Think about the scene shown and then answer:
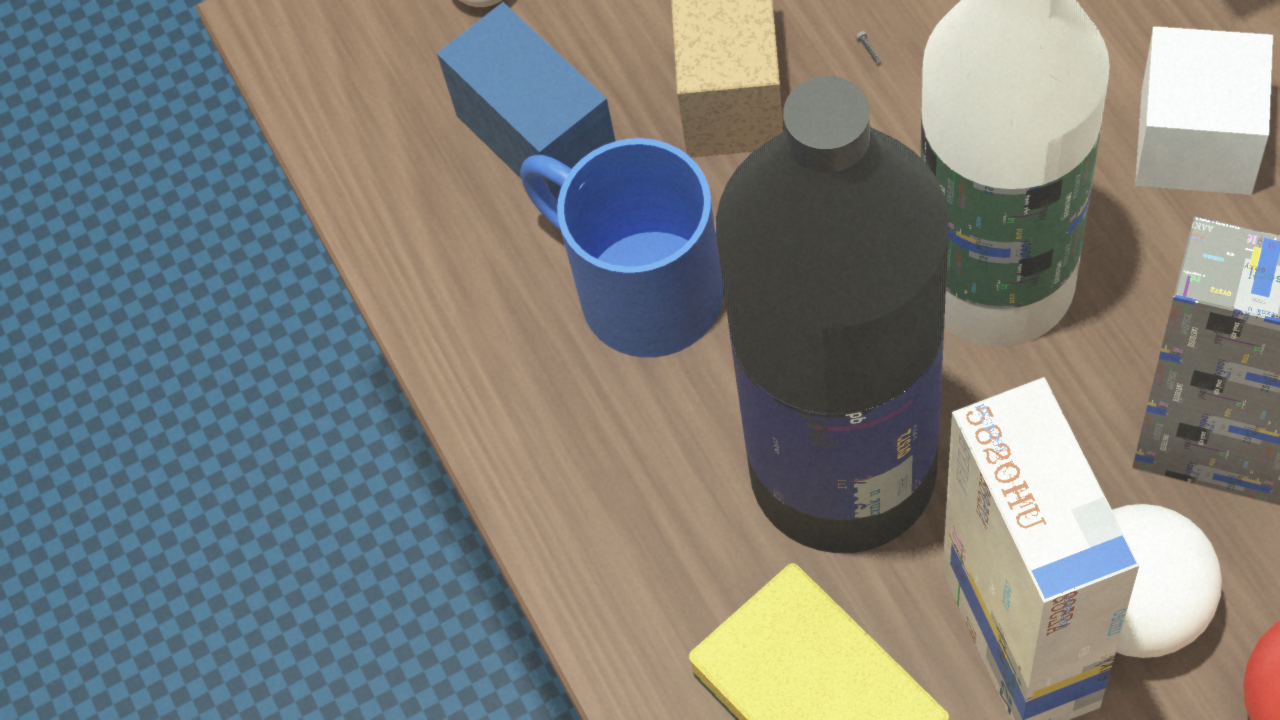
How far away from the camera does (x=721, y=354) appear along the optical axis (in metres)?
1.098

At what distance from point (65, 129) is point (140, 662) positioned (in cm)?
50.8

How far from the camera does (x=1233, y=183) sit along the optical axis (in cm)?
110.1

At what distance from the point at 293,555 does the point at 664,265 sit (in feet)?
2.797

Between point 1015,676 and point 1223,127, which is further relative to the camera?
point 1223,127

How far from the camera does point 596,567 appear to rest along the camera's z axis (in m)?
1.056

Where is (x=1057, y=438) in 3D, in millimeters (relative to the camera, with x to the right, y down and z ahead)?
(160, 30, 870)

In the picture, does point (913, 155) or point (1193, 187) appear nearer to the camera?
point (913, 155)

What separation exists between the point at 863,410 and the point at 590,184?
220mm

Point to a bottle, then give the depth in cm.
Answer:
(836, 321), 83.8 cm

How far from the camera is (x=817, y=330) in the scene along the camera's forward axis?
0.844 metres

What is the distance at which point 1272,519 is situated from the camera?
3.393 ft

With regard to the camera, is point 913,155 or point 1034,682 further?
point 1034,682

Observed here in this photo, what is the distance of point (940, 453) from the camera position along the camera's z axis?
1.064 meters

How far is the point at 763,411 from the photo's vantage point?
3.078 feet

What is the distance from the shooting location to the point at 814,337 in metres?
0.849

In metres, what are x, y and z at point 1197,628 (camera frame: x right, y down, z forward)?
(0.239, 0.115, 0.973)

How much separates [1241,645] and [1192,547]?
70 millimetres
